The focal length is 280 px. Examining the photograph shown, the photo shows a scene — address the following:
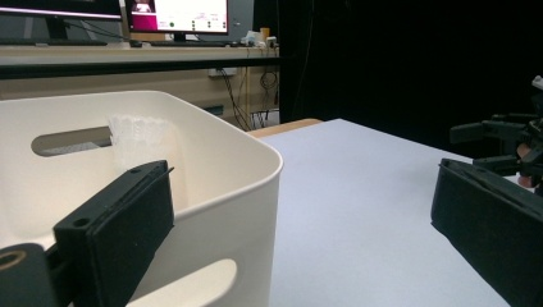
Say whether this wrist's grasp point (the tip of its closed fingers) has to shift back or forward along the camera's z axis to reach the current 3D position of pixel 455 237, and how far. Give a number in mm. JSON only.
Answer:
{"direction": "back", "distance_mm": 32}

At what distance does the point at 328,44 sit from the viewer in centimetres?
159.3

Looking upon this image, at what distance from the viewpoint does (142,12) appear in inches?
63.00

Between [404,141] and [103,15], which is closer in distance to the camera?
[404,141]

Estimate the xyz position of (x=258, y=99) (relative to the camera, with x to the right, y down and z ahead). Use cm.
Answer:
(-9.6, -37.2, 189.7)

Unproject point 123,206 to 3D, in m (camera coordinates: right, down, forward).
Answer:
(-0.036, 0.013, 0.066)

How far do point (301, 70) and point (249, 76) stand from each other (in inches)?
14.90

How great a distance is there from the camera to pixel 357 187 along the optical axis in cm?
43.5

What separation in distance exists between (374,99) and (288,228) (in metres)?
1.305

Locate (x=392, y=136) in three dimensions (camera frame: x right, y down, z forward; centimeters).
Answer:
(28.6, -4.1, 65.9)

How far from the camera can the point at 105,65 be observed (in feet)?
3.225

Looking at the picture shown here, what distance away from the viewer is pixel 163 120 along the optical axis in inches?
12.63

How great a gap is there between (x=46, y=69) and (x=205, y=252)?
1.061 metres

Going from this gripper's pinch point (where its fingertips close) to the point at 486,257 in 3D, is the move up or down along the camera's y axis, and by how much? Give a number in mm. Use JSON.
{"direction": "down", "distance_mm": 20}

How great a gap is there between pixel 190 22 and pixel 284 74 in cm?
70.9

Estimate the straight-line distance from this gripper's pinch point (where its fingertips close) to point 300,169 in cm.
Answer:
37.3

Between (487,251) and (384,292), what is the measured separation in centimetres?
21.8

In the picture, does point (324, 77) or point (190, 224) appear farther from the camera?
point (324, 77)

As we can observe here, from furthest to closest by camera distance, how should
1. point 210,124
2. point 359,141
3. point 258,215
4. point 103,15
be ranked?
point 103,15 > point 359,141 > point 210,124 > point 258,215

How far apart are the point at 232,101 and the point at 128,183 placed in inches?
68.49

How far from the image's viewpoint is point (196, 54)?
59.44 inches

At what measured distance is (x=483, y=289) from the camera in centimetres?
26.1

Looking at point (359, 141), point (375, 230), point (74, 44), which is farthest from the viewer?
point (74, 44)

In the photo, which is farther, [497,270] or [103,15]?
[103,15]

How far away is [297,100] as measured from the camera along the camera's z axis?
5.364 feet

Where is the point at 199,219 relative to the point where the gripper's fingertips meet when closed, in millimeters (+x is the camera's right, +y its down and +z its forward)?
(-41, 21, 5)

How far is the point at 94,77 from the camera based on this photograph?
1245 millimetres
